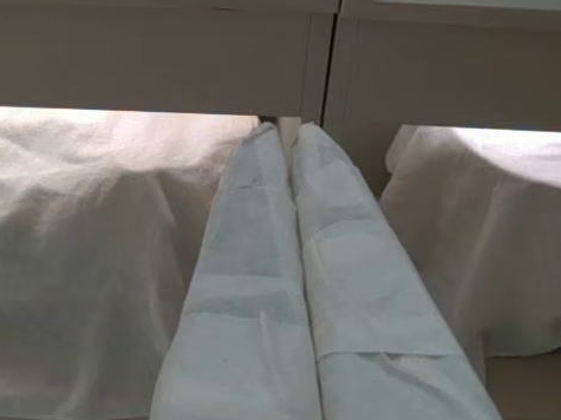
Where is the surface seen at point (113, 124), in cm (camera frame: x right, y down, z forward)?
(-18.1, -9.2, 81.8)

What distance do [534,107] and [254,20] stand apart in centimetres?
21.3

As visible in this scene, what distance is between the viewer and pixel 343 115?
22.67 inches

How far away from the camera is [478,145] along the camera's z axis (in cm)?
79.2

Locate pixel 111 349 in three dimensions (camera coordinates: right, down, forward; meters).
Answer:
(-0.183, 0.151, 0.820)

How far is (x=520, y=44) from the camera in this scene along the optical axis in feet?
1.726

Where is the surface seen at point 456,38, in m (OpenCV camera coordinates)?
(0.116, -0.115, 0.523)

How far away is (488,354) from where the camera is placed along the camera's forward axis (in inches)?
35.35

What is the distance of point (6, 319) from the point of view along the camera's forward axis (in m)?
0.821

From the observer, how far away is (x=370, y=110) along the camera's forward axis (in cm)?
57.1

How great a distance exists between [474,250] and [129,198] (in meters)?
0.363

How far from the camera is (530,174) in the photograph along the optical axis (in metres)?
0.780

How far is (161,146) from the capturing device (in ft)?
2.623

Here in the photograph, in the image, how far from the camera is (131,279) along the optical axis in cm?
80.0

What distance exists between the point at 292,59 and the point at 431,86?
0.101 meters

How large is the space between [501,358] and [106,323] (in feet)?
1.478

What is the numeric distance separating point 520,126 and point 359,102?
0.121 metres
